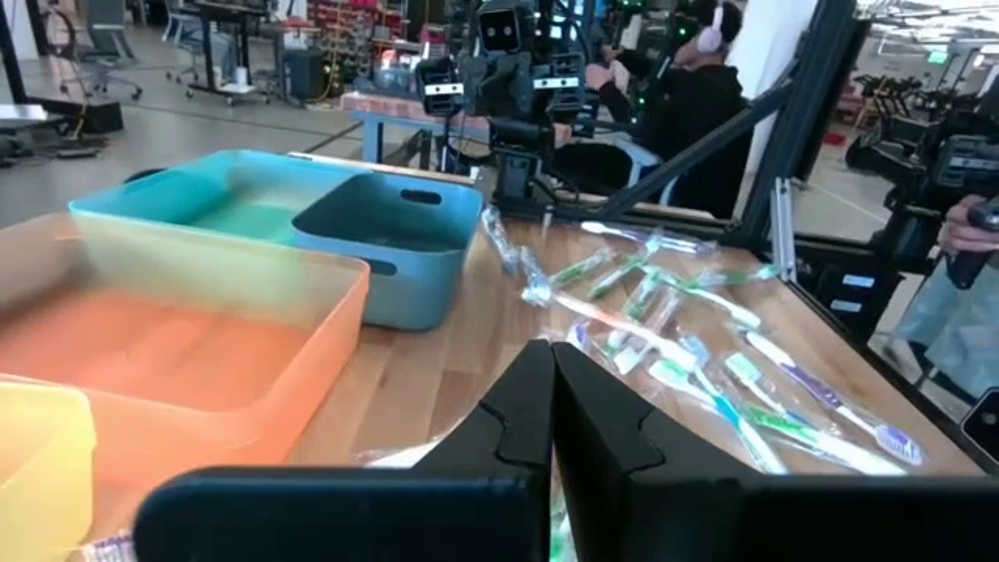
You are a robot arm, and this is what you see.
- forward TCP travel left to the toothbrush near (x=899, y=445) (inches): 8
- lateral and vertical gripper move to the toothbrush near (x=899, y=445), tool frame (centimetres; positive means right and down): 28, 18
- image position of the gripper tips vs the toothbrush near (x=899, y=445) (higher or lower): higher
